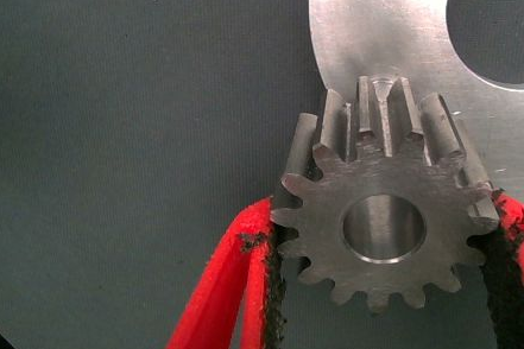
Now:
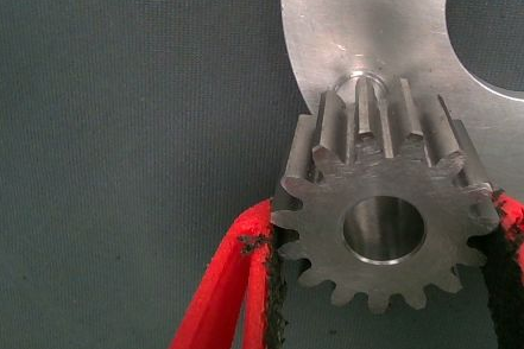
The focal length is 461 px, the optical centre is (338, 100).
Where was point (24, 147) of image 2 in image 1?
[96, 170]
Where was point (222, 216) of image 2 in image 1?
hidden
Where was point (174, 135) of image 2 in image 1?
[224, 148]
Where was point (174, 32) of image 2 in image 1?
[220, 60]
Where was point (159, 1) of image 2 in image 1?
[207, 35]
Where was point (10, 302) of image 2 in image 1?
[87, 310]
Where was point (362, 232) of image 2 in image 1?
moved
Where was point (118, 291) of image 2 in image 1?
[181, 292]
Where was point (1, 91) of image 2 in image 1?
[76, 123]
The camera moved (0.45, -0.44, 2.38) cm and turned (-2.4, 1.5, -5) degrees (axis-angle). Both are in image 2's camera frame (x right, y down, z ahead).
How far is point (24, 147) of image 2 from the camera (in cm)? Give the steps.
Match in image 1: (96, 170)
Lens distortion: too large to triangulate
Depth by eye ≈ 15.0 cm
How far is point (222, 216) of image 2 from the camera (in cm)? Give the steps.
Match in image 1: hidden, so can't triangulate
Depth by eye ≈ 15.3 cm
